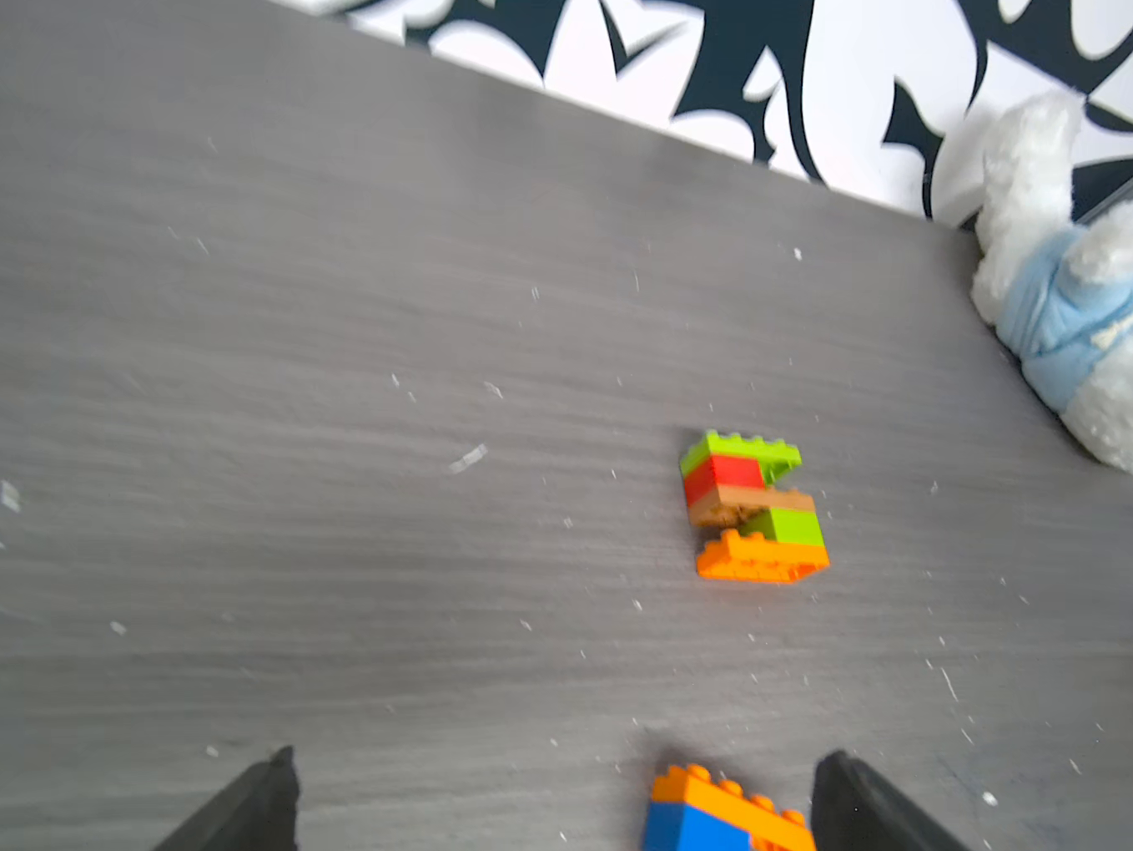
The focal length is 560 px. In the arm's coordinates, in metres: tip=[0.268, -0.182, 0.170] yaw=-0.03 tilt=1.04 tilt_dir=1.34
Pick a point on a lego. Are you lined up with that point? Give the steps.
Lego: pixel (690, 836)
Going straight down, the gripper lands at: (419, 818)
Offset right in the picture ≈ 0.102 m
Offset up in the picture ≈ -0.006 m
Picture right, in the arm's axes = (cos(yaw), sin(yaw)) = (cos(-0.03), sin(-0.03)) = (1.000, -0.030)
Picture up, in the arm's axes = (-sin(yaw), cos(yaw)) = (0.030, 1.000)
Move = offset right × picture right + offset up × picture up = 0.102 × (1.000, -0.030) + (-0.006) × (0.030, 1.000) = (0.102, -0.009) m
New position = tip + move = (0.268, -0.182) + (0.102, -0.009) = (0.370, -0.191) m
Distance to move = √(0.102² + (-0.009)²) = 0.102 m
Lined up (within 0.02 m)? 0.102 ≥ 0.02, so no
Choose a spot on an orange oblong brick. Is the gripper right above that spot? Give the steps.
Orange oblong brick: pixel (740, 557)
Going straight down, the gripper lands at: (419, 818)
Offset right in the picture ≈ 0.148 m
Offset up in the picture ≈ 0.111 m
Picture right, in the arm's axes = (cos(yaw), sin(yaw)) = (cos(-0.03), sin(-0.03)) = (1.000, -0.030)
Picture up, in the arm's axes = (-sin(yaw), cos(yaw)) = (0.030, 1.000)
Move = offset right × picture right + offset up × picture up = 0.148 × (1.000, -0.030) + 0.111 × (0.030, 1.000) = (0.151, 0.107) m
New position = tip + move = (0.268, -0.182) + (0.151, 0.107) = (0.419, -0.075) m
Distance to move = √(0.151² + 0.107²) = 0.185 m
Lined up (within 0.02 m)? 0.185 ≥ 0.02, so no
